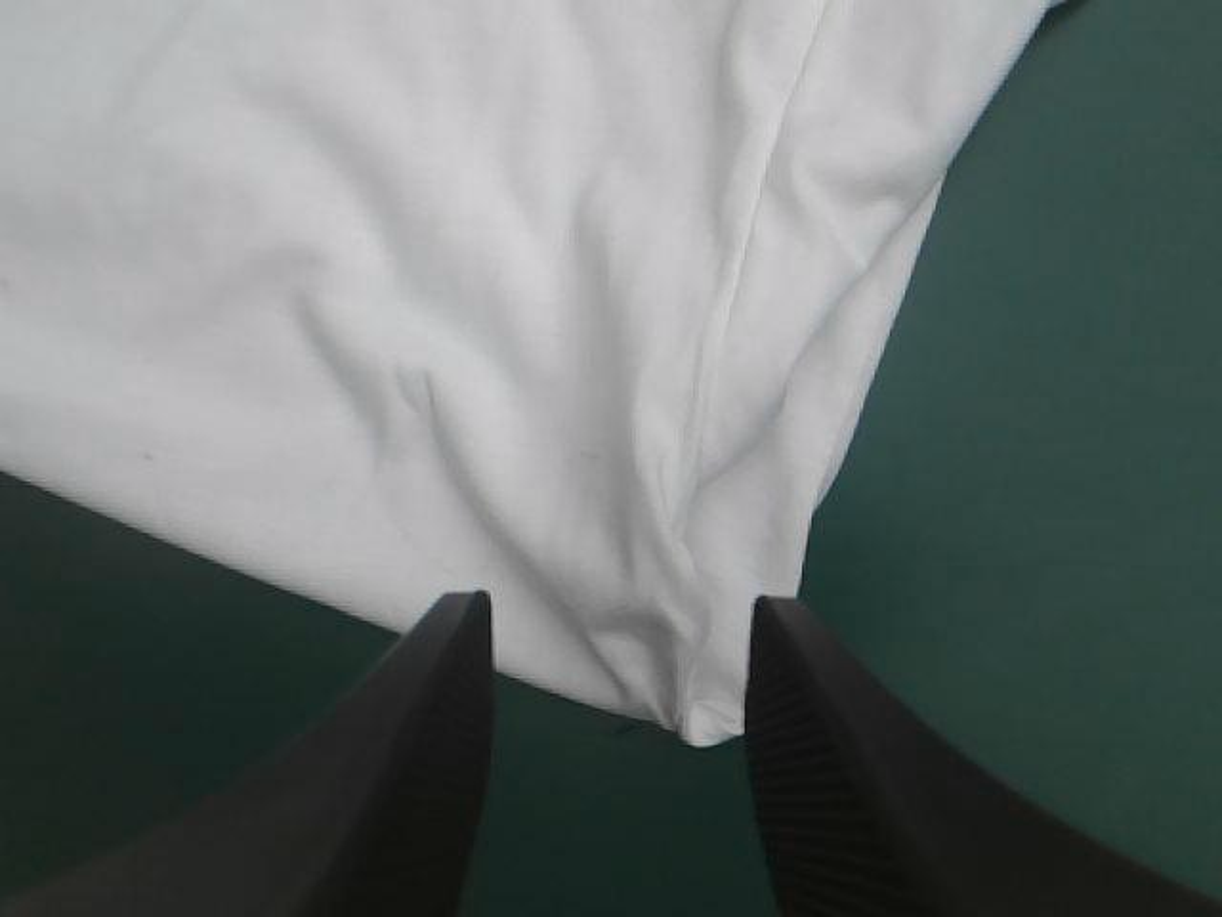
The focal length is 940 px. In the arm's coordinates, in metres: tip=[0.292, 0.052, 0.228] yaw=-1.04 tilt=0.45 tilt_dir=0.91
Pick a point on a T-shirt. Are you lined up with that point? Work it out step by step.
T-shirt: at (405, 300)
Spot straight below the gripper: (690, 571)
Gap right in the picture ≈ -0.090 m
Gap up in the picture ≈ 0.075 m
Picture right, in the arm's axes = (cos(yaw), sin(yaw)) = (cos(-1.04), sin(-1.04)) = (0.506, -0.862)
Picture up, in the arm's axes = (-sin(yaw), cos(yaw)) = (0.862, 0.506)
Move = gap right × picture right + gap up × picture up = -0.090 × (0.506, -0.862) + 0.075 × (0.862, 0.506) = (0.019, 0.116) m
New position = tip + move = (0.292, 0.052) + (0.019, 0.116) = (0.311, 0.168) m
Length of the move = √(0.019² + 0.116²) = 0.118 m
Lined up (within 0.02 m)? 0.118 ≥ 0.02, so no
